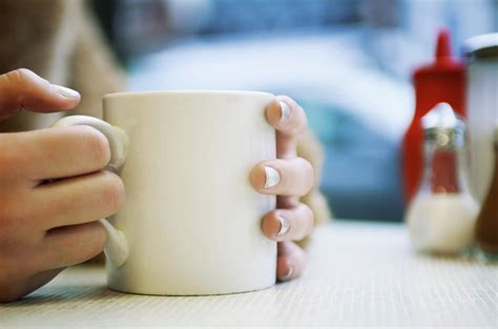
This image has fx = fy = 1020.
> Along its longest axis, how long is the glass salt shaker?
A: 4 inches
B: 7 inches
A
> The mug handle, length end to end in inches? A rough figure will do.
3 inches.
> Is the white ceramic mug at (187, 192) nearer to the camera than the red ketchup bottle, or the other way round?
A: the red ketchup bottle
B: the white ceramic mug
B
